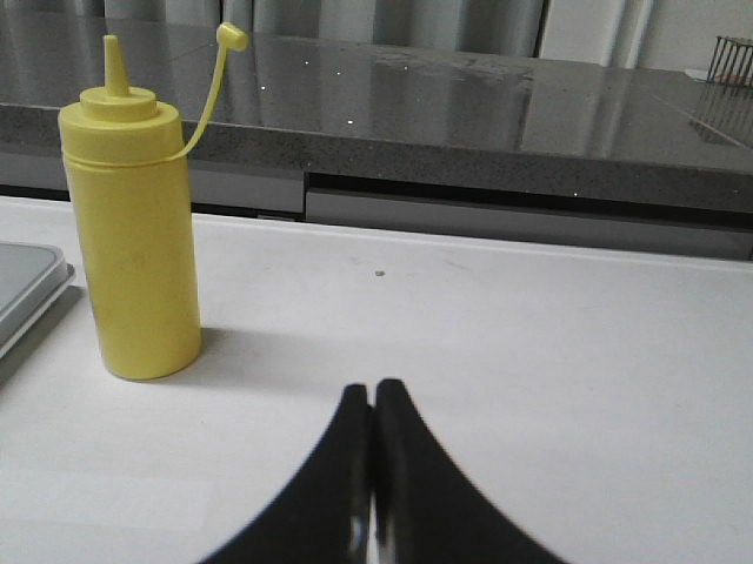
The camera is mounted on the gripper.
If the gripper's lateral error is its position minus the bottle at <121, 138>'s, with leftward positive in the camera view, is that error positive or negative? Negative
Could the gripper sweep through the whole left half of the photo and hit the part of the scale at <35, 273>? Yes
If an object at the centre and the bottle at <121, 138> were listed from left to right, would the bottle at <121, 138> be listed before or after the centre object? Before
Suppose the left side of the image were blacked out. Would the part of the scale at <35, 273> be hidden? Yes
